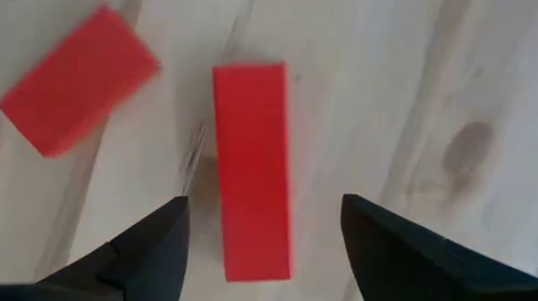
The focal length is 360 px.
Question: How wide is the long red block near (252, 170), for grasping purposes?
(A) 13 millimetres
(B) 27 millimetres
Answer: B

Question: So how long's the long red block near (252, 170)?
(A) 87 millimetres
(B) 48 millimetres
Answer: A

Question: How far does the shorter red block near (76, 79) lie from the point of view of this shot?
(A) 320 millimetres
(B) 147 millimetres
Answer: B

